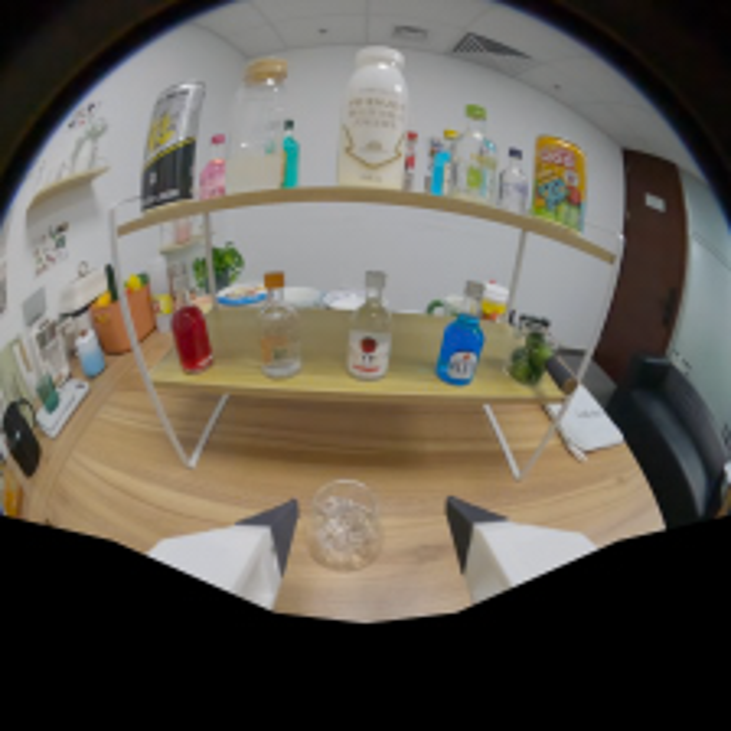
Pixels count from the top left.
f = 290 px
Operator: For my depth test, please say which of pixel (256, 239) and pixel (527, 540) is the farther object.
A) pixel (256, 239)
B) pixel (527, 540)
Robot: A) pixel (256, 239)
Operator: Find the distance between pixel (256, 239) and pixel (406, 210).
A) 85.1 inches
B) 43.0 inches
Robot: B) 43.0 inches
Operator: which of pixel (187, 451) and pixel (403, 376) does the camera see from farther away
A) pixel (403, 376)
B) pixel (187, 451)
Robot: B) pixel (187, 451)
Operator: Next: depth of pixel (406, 210) minus depth of pixel (298, 575).
A) 59.4 inches
B) 37.1 inches
Robot: A) 59.4 inches
Operator: what is distance of pixel (575, 256) to the camera
A) 72.7 inches
B) 155.7 inches
Robot: A) 72.7 inches
